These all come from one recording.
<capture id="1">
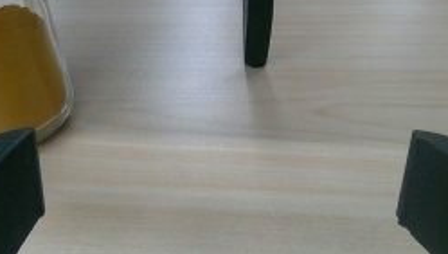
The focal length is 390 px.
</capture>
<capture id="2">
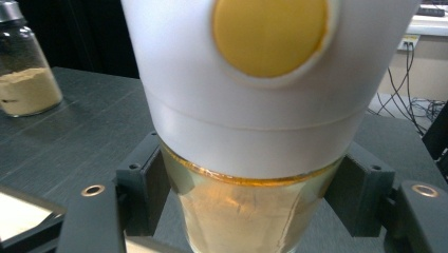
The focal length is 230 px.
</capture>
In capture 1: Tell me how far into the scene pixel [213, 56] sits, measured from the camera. Approx. 238 millimetres
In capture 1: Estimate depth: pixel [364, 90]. Approx. 213 millimetres
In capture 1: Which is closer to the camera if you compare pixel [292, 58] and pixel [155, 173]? Pixel [155, 173]
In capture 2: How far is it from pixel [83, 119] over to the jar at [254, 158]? Approx. 278 millimetres
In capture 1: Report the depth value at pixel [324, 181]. Approx. 165 millimetres
